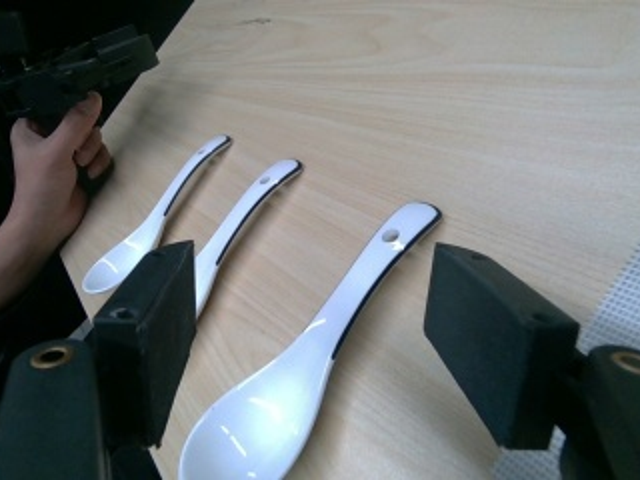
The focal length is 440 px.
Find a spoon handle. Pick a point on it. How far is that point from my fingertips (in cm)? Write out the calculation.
Where the fingertips would meet: at (303, 265), depth ≈ 11.2 cm
Spoon handle: at (413, 221), depth ≈ 16.2 cm
Ahead = object depth − fingertip depth = 16.2 − 11.2 = 5.0 cm
Right of the fingertips ≈ 4.5 cm
Down from the fingertips ≈ -1.4 cm
Total distance = √(ahead² + right² + down²) = √(5.0² + 4.5² + (-1.4)²) = 6.9 cm
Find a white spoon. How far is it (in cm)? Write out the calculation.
Location: (113, 267)
Edges: (90, 293), (229, 138)
Apparent span = √((229 − 90)² + (293 − 138)²) = 208 px
True span ≈ 13.0 cm
Distance = focal length × true span / apparent span = 440 × 13.0 / 208 = 27.5 cm
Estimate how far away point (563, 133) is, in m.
0.15
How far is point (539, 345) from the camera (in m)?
0.07
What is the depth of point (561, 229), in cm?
13.5
